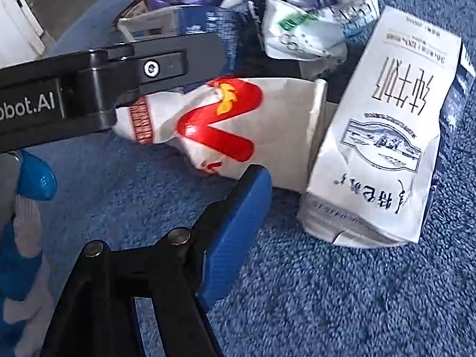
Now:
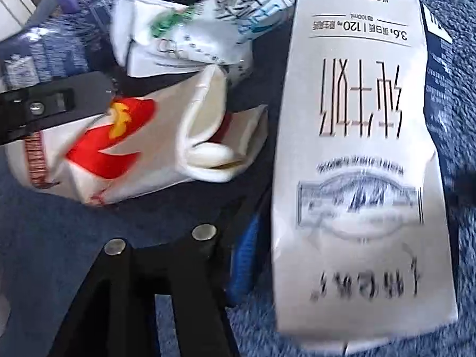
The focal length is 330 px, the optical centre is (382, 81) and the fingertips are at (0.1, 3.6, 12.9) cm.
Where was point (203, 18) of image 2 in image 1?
[326, 20]
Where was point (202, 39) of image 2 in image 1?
[312, 38]
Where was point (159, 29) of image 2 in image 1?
[290, 24]
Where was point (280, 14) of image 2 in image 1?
[371, 23]
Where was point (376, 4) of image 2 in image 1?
[431, 35]
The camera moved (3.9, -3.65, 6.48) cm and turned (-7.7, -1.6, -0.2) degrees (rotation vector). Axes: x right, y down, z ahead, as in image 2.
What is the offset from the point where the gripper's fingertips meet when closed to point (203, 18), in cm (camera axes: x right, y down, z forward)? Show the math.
In image 1: (326, 20)
Lens distortion: too large to triangulate
Depth by eye ~ 11.4 cm
Right of the camera ~ -7.0 cm
Down from the camera ~ -2.5 cm
Offset = (right, down, depth) - fingertips = (-7.0, -2.5, 11.4) - (0.1, 3.6, 12.9) = (-7.1, -6.1, -1.5) cm
Between the fingers? no
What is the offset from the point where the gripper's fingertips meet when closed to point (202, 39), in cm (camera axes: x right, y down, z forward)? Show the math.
In image 1: (312, 38)
Lens distortion: too large to triangulate
Depth by eye ~ 11.7 cm
Right of the camera ~ -7.2 cm
Down from the camera ~ -1.7 cm
Offset = (right, down, depth) - fingertips = (-7.2, -1.7, 11.7) - (0.1, 3.6, 12.9) = (-7.3, -5.3, -1.2) cm
Between the fingers? no
